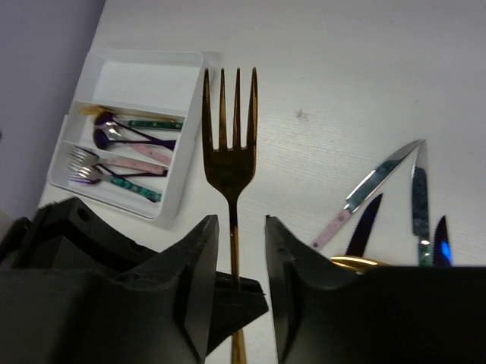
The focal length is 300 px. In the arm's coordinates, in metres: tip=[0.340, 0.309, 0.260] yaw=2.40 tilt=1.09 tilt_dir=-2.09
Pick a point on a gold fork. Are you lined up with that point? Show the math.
Gold fork: pixel (230, 163)
Where the gripper would land, going straight down: (240, 222)
Offset right in the image ≈ 0.003 m
Offset up in the image ≈ 0.026 m
Image right, in the arm's axes = (cos(yaw), sin(yaw)) = (cos(2.40), sin(2.40)) = (-0.737, 0.675)
Image up, in the arm's axes = (-sin(yaw), cos(yaw)) = (-0.675, -0.737)
Move = offset right × image right + offset up × image up = 0.003 × (-0.737, 0.675) + 0.026 × (-0.675, -0.737) = (-0.020, -0.017) m
Target = tip + move = (0.340, 0.309) + (-0.020, -0.017) = (0.320, 0.292) m
Distance to move = √((-0.020)² + (-0.017)²) = 0.026 m
Lined up (within 0.02 m)? 0.026 ≥ 0.02, so no
